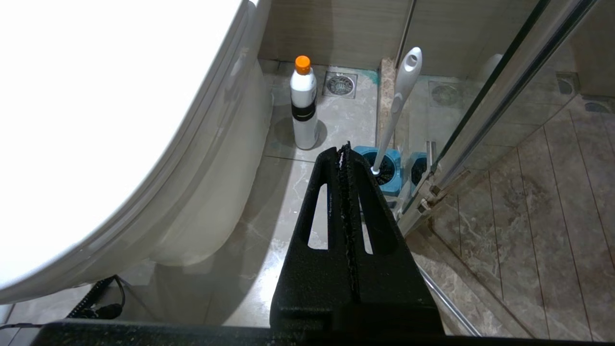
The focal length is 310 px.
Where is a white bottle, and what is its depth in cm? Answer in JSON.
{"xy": [304, 78], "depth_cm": 63.5}
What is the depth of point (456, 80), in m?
0.369
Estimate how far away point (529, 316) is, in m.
0.615
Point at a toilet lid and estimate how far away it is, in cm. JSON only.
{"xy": [107, 61], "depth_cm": 38.4}
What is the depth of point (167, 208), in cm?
37.0
